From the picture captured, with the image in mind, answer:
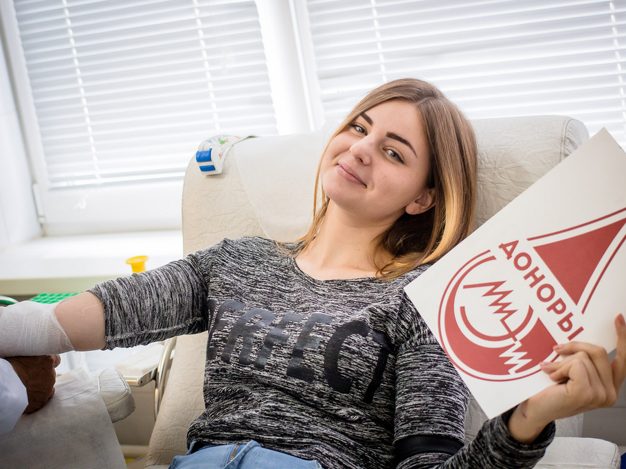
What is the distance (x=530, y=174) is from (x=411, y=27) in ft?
2.94

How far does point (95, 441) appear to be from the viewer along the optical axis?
3.83 ft

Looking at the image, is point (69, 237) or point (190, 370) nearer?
point (190, 370)

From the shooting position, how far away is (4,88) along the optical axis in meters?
2.30

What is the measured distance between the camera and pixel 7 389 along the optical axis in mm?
955

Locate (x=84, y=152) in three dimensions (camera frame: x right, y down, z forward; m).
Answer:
(-0.95, -0.34, 2.35)

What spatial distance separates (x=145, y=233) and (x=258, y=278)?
1.25 m

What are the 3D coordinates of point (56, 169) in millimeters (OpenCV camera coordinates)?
(-1090, -277, 2386)

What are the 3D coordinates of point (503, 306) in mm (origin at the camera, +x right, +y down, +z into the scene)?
(239, 90, 690)

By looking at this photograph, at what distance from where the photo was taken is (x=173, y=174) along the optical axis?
7.39 ft

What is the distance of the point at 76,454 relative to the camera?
1143 millimetres

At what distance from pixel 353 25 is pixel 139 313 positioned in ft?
4.24

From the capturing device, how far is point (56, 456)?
1.12 meters

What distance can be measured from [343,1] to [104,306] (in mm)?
1351

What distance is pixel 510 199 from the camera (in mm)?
1174

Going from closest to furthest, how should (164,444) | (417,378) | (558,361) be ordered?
(558,361)
(417,378)
(164,444)

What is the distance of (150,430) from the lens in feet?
6.42

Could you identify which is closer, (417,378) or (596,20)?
(417,378)

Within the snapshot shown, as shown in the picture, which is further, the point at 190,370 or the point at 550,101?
the point at 550,101

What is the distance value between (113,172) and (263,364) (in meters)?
1.59

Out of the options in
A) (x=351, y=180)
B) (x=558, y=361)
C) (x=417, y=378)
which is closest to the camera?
(x=558, y=361)

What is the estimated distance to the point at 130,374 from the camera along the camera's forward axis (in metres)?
1.41

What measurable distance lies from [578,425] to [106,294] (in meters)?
0.98
